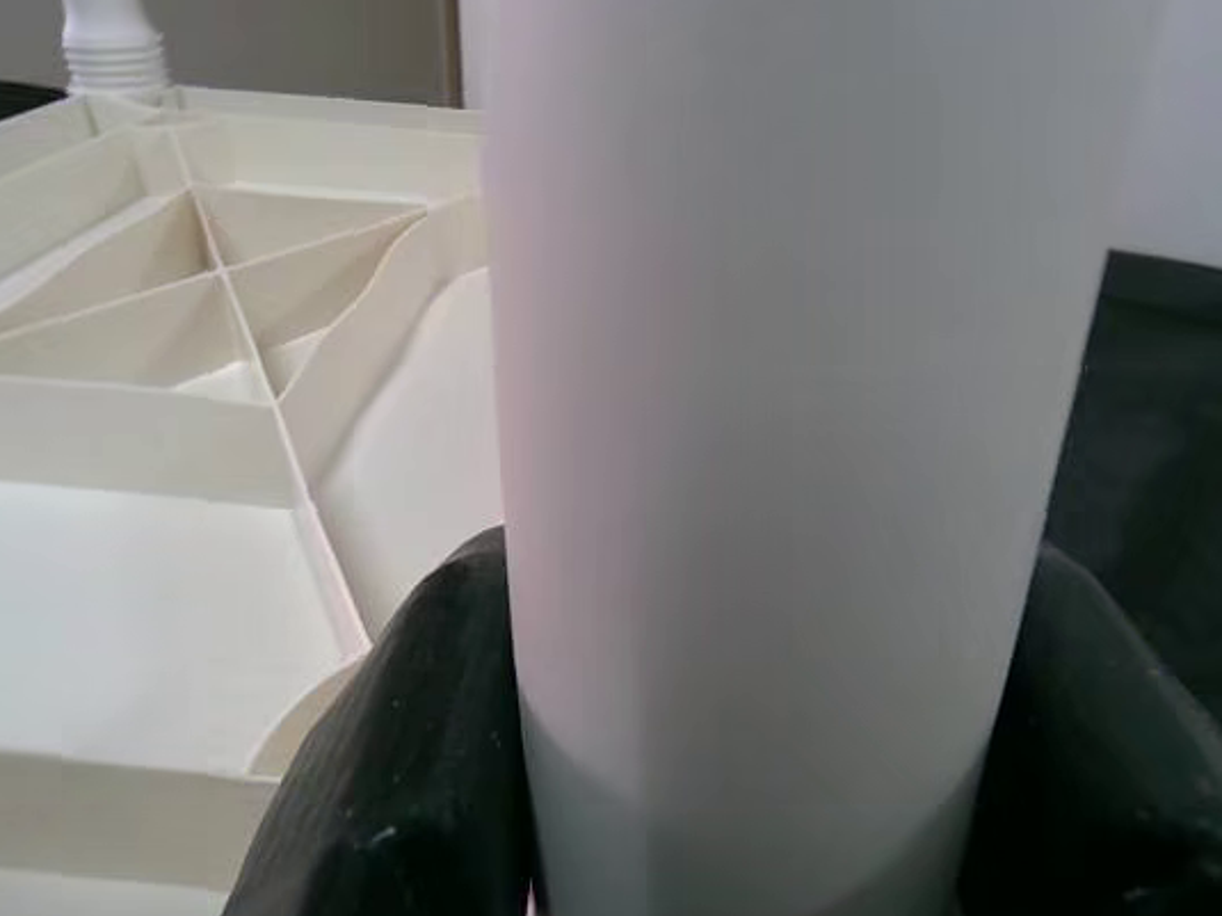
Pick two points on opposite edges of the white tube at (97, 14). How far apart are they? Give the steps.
Real span ≈ 3.6 cm
Opposite edges: (64, 20), (143, 7)
Apparent span = sqrt((143 - 64)^2 + (20 - 7)^2) = 80 px
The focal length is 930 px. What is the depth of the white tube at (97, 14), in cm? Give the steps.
Depth = focal length * real span / apparent span = 930 * 3.6 / 80 = 41.9 cm
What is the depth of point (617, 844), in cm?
6.1
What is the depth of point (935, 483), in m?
0.05
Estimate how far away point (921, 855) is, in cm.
6.2
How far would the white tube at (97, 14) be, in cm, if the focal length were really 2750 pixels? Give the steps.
Depth = focal length * real span / apparent span = 2750 * 3.6 / 80 = 123.8 cm
